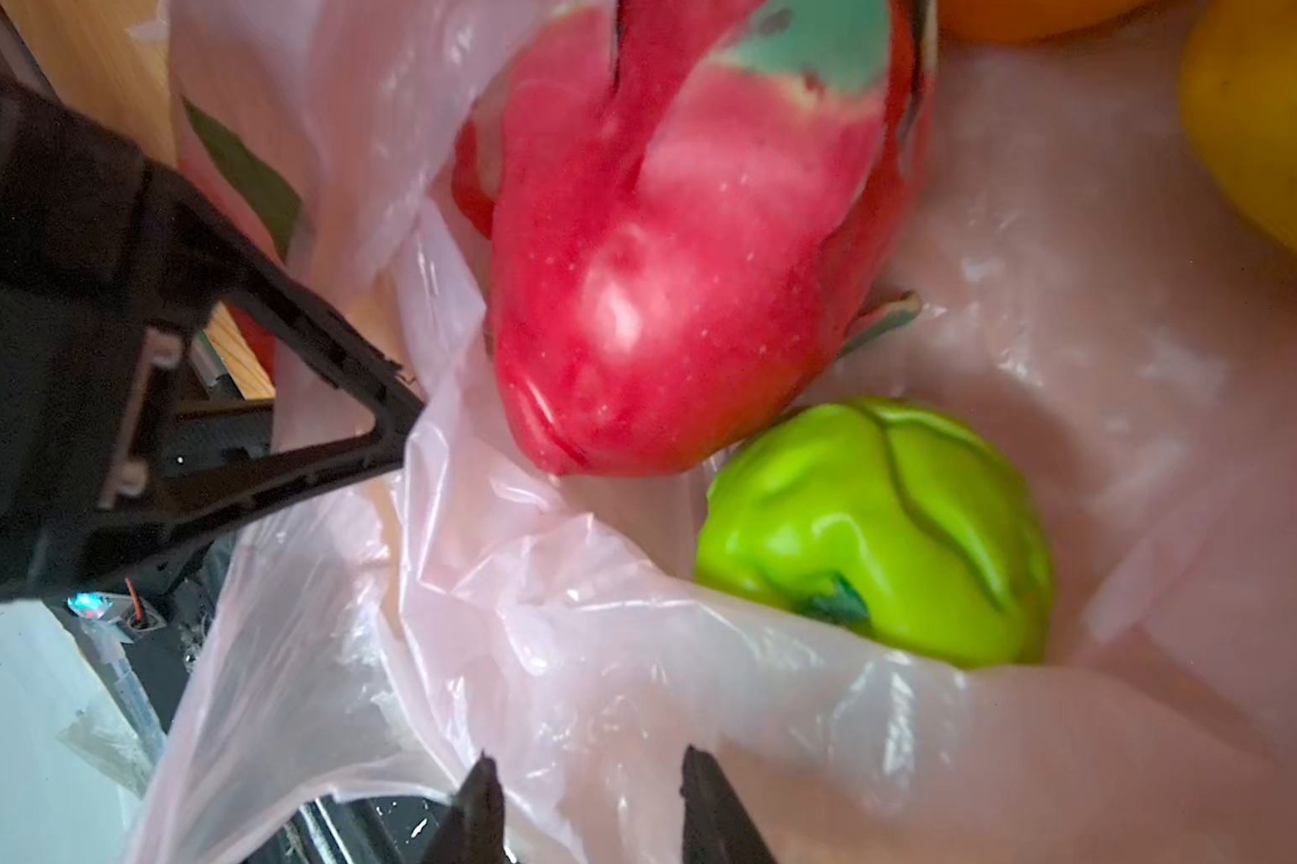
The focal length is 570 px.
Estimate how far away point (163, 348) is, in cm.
8.7
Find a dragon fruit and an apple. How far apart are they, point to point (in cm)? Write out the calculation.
Dragon fruit: at (662, 260), depth ≈ 8.6 cm
Apple: at (881, 532), depth ≈ 8.9 cm
Difference in the image plane ≈ 5.3 cm
Depth difference = 8.9 - 8.6 = 0.3 cm
Distance = sqrt(difference in the image plane^2 + depth difference^2) = sqrt(5.3^2 + 0.3^2) = 5.3 cm
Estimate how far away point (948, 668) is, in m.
0.085
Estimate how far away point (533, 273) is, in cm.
9.5
